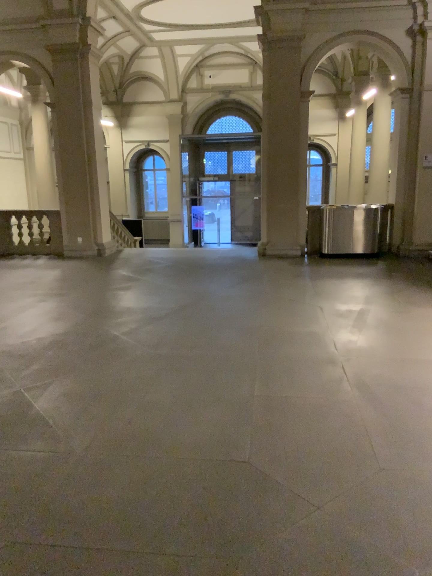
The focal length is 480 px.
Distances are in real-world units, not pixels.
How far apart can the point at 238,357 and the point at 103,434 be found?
1.60 metres

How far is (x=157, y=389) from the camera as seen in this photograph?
3.69 meters

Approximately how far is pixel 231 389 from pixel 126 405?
802 mm

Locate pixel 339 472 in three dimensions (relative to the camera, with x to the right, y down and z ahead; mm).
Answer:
(672, 1029, 2590)

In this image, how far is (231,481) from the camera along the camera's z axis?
2539 millimetres

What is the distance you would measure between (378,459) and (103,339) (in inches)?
117

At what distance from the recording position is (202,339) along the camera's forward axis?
15.8ft

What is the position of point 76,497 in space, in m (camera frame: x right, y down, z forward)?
(-0.70, 1.09, 2.43)

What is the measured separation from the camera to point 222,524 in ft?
7.31

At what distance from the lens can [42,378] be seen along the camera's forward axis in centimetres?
391

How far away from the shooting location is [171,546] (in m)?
2.11

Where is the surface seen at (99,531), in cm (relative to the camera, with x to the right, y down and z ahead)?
(-53, 114, 220)

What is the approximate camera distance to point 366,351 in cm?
440

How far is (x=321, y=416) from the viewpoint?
3.21m

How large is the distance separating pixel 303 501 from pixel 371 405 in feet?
3.93

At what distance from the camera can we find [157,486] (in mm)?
2514

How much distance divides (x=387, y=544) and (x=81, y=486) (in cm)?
151
